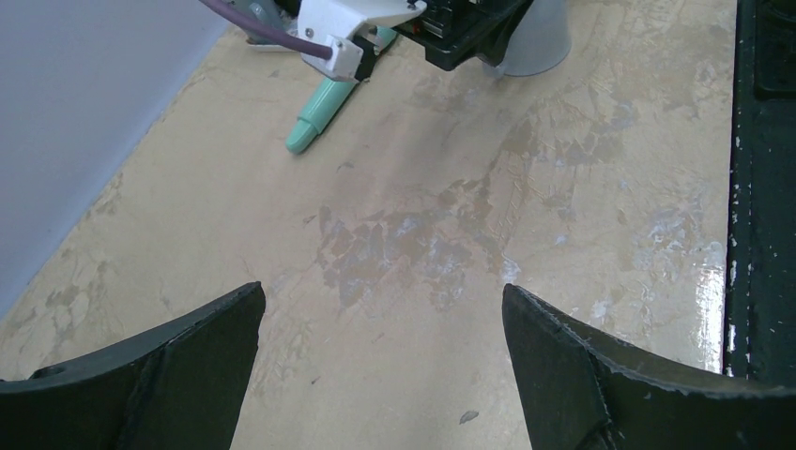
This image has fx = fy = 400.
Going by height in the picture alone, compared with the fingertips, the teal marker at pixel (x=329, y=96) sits higher.
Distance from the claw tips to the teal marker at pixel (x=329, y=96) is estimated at 14.3 in.
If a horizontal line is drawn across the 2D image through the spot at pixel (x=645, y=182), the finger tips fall below it.
